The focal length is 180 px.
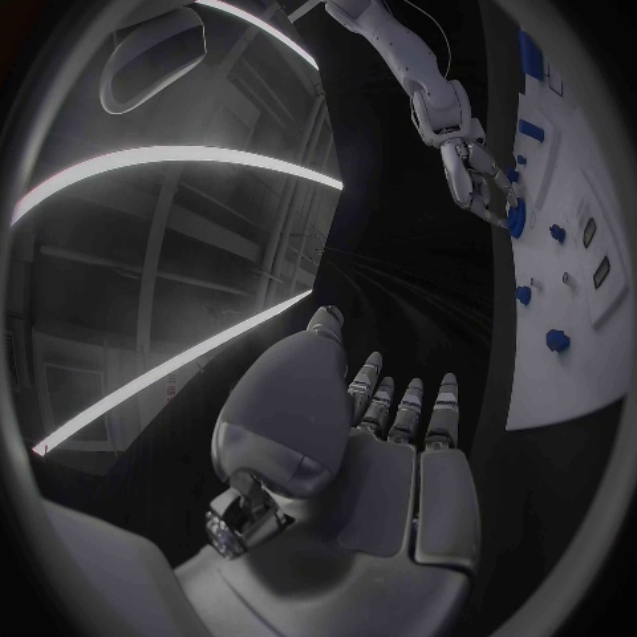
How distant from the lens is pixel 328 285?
1421 mm

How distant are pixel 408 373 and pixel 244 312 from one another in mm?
2436

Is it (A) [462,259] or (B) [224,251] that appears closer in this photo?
(A) [462,259]

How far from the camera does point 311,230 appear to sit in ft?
10.83

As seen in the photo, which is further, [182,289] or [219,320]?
[219,320]

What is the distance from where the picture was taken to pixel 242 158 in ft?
3.74

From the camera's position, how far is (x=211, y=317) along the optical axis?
7.393ft

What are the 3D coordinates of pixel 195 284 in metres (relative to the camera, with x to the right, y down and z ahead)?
(-1.551, -0.333, 1.899)

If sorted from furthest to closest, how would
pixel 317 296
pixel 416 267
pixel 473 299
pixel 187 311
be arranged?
pixel 187 311
pixel 317 296
pixel 416 267
pixel 473 299

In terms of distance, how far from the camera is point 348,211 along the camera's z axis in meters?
1.51

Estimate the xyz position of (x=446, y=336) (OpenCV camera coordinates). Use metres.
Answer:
(0.649, 0.075, 0.807)

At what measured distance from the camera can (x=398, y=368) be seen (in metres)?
0.85

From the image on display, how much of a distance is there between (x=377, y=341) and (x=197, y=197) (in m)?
2.28

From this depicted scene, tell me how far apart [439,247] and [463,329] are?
1.585 feet

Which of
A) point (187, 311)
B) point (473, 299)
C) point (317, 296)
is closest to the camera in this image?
point (473, 299)

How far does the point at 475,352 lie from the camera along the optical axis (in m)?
0.69

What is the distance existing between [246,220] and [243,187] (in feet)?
1.25

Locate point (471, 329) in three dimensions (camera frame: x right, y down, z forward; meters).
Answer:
(0.799, 0.049, 0.767)

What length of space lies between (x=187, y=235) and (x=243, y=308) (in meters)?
1.19

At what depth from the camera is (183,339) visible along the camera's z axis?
6.455 ft

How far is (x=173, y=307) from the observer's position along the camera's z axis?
1.77 meters

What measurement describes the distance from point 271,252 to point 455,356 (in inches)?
89.94

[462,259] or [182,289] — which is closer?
[462,259]
